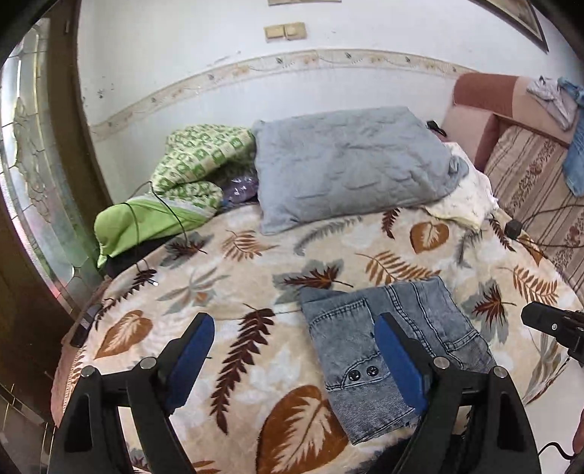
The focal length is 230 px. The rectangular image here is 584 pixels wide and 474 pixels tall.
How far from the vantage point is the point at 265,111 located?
2.962ft

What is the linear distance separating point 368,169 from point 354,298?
15.99 inches

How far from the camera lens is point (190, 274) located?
0.52 meters

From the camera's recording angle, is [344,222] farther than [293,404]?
Yes

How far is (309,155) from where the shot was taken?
2.123 feet

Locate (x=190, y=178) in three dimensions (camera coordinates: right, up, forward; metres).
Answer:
(-0.315, 0.188, 0.663)

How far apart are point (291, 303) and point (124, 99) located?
1228 mm

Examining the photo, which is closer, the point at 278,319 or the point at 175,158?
the point at 278,319

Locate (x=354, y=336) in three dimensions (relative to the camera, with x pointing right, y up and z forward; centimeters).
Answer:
(8.4, -13.2, 28.1)

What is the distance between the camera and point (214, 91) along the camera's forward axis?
2.740ft

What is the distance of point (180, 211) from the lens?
1.998 feet

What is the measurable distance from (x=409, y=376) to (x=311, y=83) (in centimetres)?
105.9

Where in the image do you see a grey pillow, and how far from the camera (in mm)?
(350, 163), 609 mm

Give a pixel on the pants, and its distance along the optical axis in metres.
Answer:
[344, 339], 0.278 metres

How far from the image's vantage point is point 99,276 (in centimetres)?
81.3

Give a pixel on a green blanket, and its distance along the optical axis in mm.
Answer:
[180,182], 646 mm

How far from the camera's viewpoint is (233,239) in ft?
2.05

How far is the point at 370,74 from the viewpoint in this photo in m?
0.81

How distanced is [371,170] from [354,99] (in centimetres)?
52.6

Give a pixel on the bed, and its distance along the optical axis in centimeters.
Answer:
[203, 280], 49.2 centimeters

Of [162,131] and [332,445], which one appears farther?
[162,131]
